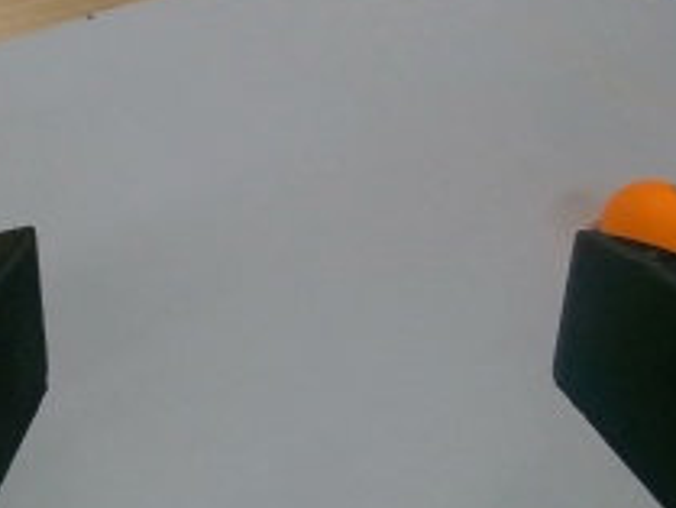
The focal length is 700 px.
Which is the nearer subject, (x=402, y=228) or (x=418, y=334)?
(x=418, y=334)

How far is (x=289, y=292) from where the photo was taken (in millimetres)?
291

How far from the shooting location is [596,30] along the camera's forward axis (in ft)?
1.564

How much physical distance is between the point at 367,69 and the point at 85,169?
0.167 m

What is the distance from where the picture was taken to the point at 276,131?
1.105ft

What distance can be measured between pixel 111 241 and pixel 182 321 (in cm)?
4.5

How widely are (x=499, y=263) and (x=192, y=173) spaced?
0.484 ft

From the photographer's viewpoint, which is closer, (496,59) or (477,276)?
(477,276)

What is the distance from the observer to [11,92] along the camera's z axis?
29.6 cm

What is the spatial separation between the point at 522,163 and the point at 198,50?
0.581ft

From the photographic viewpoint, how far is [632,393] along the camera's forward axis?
96 millimetres

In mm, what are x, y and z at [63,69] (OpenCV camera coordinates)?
(-128, -86, 312)

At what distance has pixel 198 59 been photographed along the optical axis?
1.132 ft

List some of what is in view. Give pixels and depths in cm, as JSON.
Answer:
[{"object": "ball", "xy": [648, 215], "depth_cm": 34.7}]

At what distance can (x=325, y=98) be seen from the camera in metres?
0.360

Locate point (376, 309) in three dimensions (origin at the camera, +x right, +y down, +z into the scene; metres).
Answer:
(0.015, 0.023, 0.302)

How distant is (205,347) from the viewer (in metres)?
0.264

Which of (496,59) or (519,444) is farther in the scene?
(496,59)
